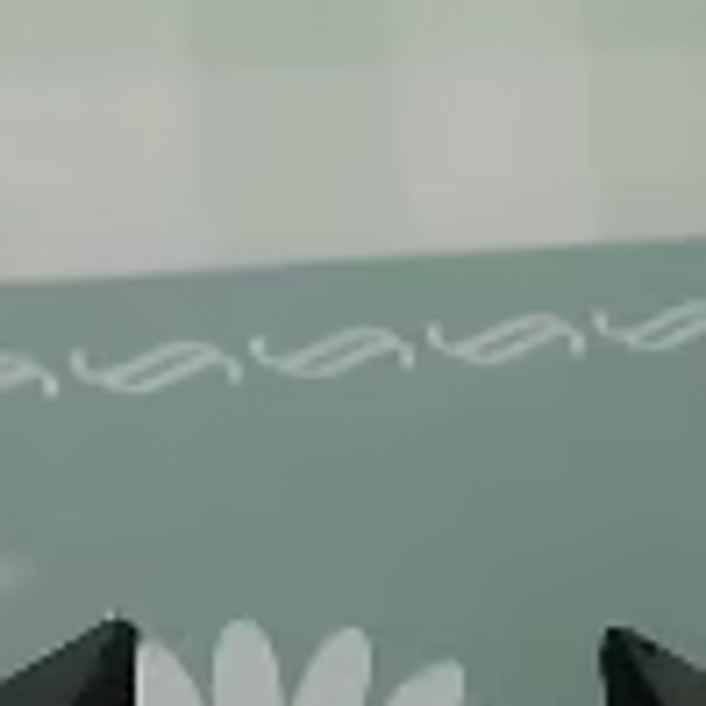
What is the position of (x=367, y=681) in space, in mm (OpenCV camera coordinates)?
(3, 65, 339)

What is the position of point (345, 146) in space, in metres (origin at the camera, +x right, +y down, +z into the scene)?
(-0.001, -0.040, 0.336)

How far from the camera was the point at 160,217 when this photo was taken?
0.331 meters

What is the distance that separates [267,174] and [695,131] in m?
0.088

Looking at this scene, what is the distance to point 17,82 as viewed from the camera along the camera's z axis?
32.6 centimetres

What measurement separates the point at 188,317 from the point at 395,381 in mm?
43

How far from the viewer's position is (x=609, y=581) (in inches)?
13.68

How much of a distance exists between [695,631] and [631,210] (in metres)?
0.088

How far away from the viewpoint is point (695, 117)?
13.71 inches

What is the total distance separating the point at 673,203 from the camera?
348 mm

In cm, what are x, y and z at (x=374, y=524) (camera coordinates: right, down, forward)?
(0.4, 3.4, 33.9)

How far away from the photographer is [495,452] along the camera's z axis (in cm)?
34.3

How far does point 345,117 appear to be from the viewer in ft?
1.103

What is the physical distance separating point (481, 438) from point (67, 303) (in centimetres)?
8.5

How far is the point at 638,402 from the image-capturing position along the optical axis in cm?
34.8

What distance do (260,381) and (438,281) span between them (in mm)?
40

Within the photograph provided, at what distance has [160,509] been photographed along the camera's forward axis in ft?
1.089
